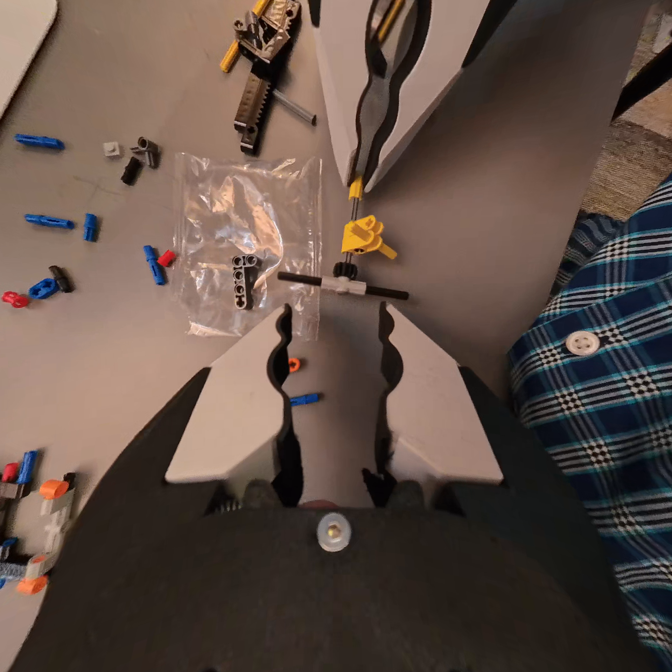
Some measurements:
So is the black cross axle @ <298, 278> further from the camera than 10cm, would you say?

Yes.

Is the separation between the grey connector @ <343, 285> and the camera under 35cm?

Yes.

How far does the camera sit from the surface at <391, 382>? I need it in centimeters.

Estimated at 10.1cm.

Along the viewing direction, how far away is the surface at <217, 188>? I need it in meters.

Roughly 0.175m.

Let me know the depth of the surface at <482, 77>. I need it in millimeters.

Roughly 188mm from the viewpoint.

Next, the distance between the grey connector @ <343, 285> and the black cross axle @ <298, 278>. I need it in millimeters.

~26mm

